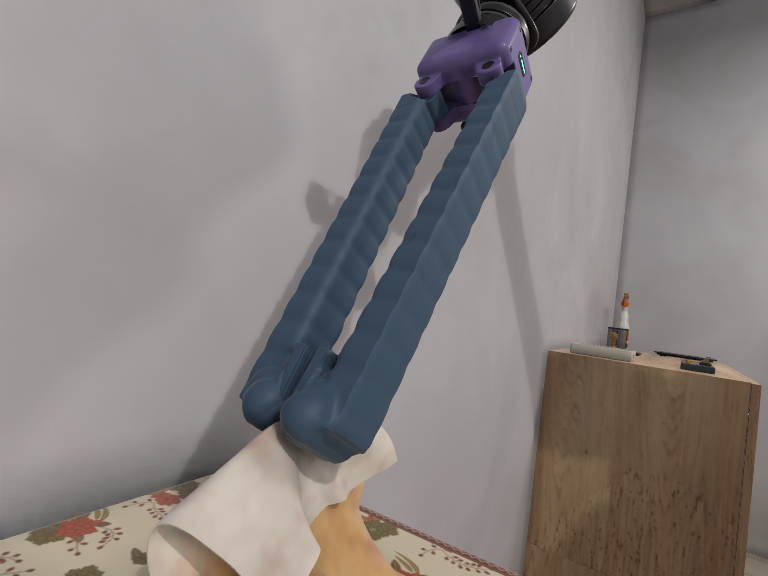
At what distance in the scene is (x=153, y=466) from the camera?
1.098ft

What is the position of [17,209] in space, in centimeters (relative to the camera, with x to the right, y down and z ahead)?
(-21.8, -4.7, 25.5)

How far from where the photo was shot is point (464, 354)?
79.3cm

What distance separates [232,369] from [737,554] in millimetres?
1249

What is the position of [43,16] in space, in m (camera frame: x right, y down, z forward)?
(-0.205, -0.163, 0.258)

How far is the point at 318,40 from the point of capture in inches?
17.24

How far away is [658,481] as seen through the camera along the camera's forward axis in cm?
108.5

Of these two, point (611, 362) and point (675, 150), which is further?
point (675, 150)

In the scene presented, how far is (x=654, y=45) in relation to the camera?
93.68 inches

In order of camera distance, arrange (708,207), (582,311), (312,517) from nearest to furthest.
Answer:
(312,517) → (582,311) → (708,207)

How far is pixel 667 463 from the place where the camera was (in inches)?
42.46

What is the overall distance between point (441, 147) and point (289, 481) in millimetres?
574

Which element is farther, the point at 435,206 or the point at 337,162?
the point at 337,162

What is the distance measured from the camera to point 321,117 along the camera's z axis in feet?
1.48

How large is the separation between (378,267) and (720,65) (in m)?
2.63

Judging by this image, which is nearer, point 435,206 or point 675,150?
point 435,206

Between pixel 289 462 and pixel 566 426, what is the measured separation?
47.61 inches

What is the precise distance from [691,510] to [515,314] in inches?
25.57

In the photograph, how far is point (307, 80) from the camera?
430 mm

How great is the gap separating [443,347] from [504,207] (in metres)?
0.35

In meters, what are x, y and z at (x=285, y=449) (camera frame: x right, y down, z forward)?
(-0.046, 0.075, 0.198)

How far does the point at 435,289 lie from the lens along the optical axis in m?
0.24

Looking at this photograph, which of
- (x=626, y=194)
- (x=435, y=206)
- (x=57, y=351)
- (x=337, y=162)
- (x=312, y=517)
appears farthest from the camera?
(x=626, y=194)
